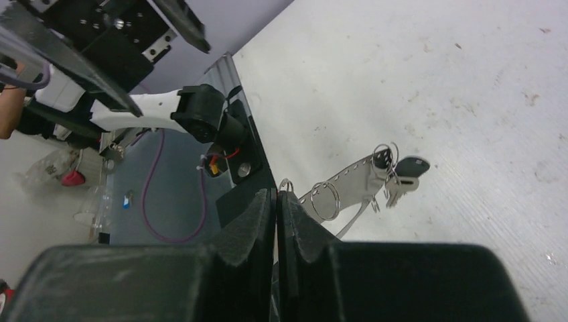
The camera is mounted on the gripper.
**Ranking the surface at <236, 241> and the surface at <232, 204> by distance from the camera, which comes out farther?**
the surface at <232, 204>

**Figure out the depth difference between the surface at <211, 178> and the closer surface at <101, 15>**
14.1 inches

**Tell me if the surface at <243, 63> is beyond 10 inches from the camera. Yes or no?**
yes

**Report the point-to-point distance between the surface at <101, 15> and the surface at <453, 198>.**
16.3 inches

**Depth of the surface at <280, 188> from the viewer?**
19.5 inches

**Let me know the depth of the surface at <453, 198>.**
13.5 inches

**How far from the surface at <211, 178> is the surface at <243, 63>?**
11.8 inches

